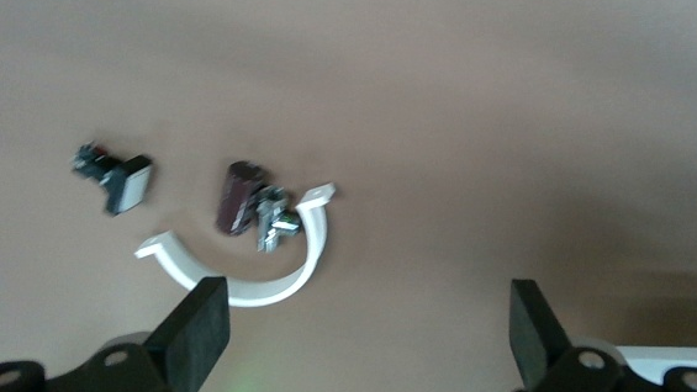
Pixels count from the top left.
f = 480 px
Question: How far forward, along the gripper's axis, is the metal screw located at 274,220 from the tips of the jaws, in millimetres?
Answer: 246 mm along the approach axis.

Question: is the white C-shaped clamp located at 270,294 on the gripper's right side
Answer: No

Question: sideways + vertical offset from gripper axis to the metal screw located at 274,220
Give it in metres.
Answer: In the gripper frame, pointing the fingers straight at the metal screw located at 274,220 calls for a shift of 0.097 m to the left and 0.042 m down.

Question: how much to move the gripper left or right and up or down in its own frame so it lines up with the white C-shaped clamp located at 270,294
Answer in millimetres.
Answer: Shift 110 mm to the left and 121 mm down.

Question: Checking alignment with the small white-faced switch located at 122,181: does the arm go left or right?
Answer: Left!

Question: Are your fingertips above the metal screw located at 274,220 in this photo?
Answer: No.

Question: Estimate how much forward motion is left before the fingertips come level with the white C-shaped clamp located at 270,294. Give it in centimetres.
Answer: I'd say 27.3 cm.

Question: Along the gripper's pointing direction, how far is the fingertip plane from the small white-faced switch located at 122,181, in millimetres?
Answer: Estimated 240 mm.

